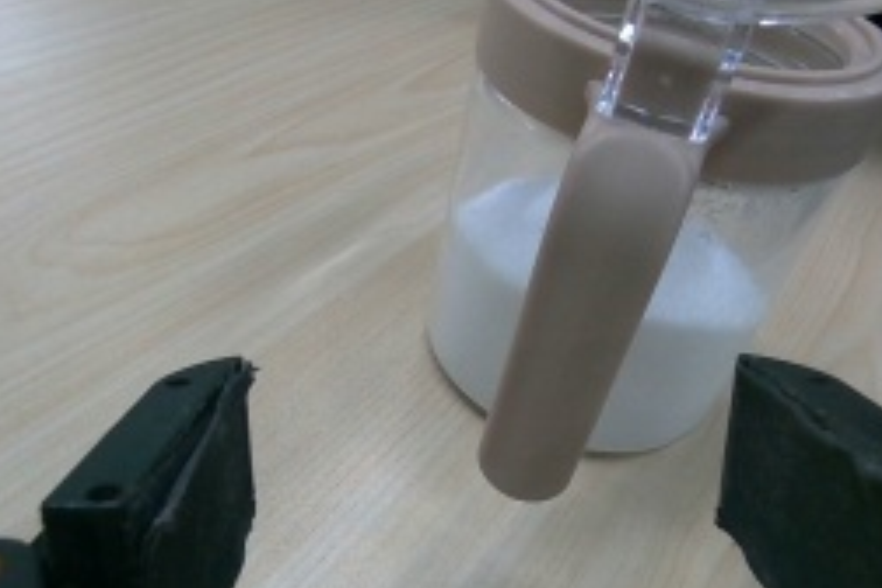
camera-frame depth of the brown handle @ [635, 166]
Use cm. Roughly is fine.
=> 10
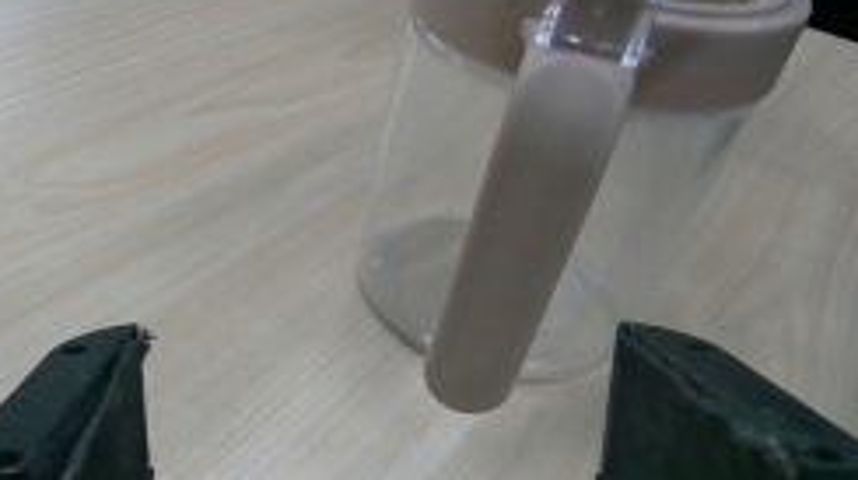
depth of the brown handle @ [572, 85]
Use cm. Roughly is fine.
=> 11
